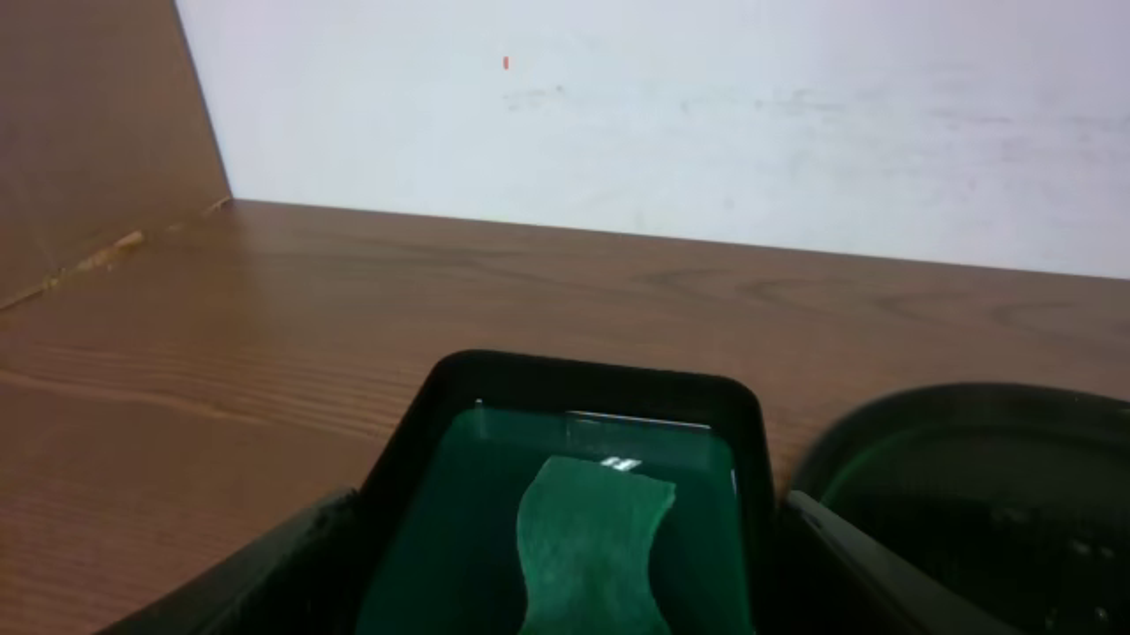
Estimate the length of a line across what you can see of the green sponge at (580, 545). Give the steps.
Physical span ≈ 5.8 cm
Opposite edges: (518, 545), (650, 545)
Span in the image = 650 - 518 = 132 px
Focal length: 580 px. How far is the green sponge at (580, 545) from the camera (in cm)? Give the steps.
Distance from the camera = focal length * physical span / span in the image = 580 * 5.8 / 132 = 25.5 cm
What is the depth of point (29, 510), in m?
0.296
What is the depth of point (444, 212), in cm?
63.8
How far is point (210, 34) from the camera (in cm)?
58.3
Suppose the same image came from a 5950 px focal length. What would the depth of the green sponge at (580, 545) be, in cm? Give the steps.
Distance from the camera = focal length * physical span / span in the image = 5950 * 5.8 / 132 = 261.4 cm
